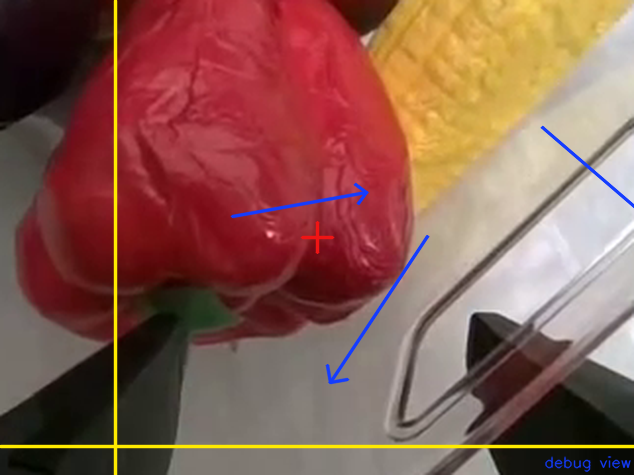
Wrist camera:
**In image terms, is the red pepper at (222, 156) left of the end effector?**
yes

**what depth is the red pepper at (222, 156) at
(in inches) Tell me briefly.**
Roughly 3.8 inches.

